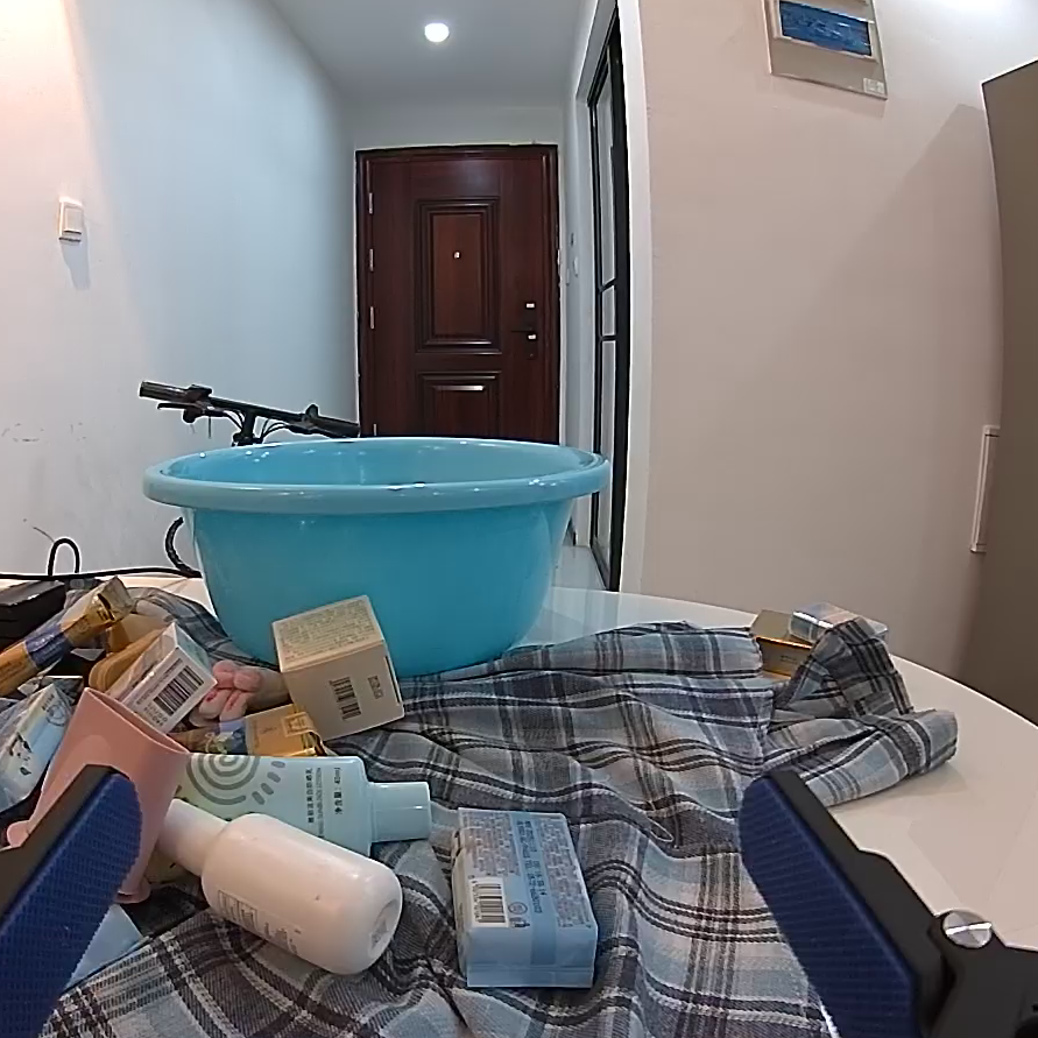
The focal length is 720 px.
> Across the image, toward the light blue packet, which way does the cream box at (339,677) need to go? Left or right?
right
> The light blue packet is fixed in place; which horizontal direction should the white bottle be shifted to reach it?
right
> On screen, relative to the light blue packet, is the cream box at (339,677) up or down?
up
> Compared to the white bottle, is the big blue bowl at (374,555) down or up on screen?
up
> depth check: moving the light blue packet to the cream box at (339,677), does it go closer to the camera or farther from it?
farther
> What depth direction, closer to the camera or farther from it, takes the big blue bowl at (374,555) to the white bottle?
closer
